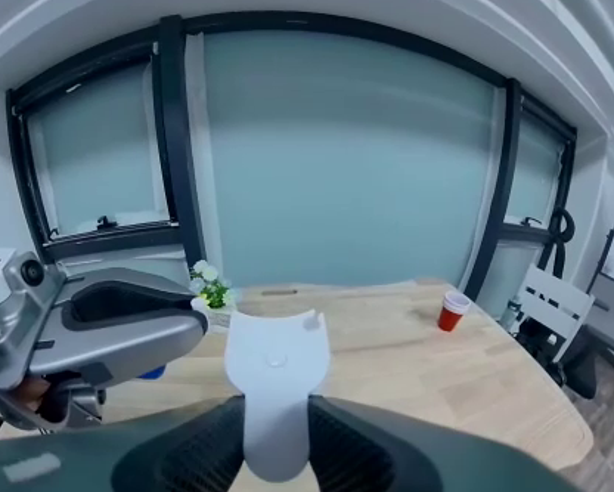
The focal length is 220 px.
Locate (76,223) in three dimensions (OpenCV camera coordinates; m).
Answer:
(-1.188, -0.178, 0.817)

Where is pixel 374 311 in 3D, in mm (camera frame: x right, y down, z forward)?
(209, 193, 655)

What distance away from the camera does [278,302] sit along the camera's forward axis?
0.677 meters

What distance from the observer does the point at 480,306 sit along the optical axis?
1.562 m

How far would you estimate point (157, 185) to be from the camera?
863mm

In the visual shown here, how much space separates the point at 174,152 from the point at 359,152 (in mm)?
776

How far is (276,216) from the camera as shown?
103.9 cm

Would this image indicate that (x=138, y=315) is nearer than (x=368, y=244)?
Yes

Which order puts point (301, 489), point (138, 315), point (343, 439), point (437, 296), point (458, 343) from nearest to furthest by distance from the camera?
point (343, 439) → point (138, 315) → point (301, 489) → point (458, 343) → point (437, 296)

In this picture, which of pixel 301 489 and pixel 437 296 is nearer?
pixel 301 489

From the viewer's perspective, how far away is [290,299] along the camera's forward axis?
2.296ft

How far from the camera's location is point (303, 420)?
3.49 inches

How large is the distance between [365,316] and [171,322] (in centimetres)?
60.2

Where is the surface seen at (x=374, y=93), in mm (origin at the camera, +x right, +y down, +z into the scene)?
(307, -680, 924)

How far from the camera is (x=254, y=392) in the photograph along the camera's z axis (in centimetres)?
9.4

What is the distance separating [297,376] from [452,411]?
1.498 ft

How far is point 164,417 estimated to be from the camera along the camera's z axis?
0.184ft

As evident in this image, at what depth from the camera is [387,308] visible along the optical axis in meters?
0.673

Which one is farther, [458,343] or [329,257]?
[329,257]

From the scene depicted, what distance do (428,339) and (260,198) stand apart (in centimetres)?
84.4

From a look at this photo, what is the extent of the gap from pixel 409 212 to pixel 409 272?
14.45 inches

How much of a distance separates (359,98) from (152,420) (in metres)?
1.160

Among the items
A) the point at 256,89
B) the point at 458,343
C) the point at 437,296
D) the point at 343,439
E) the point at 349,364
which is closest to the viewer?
the point at 343,439
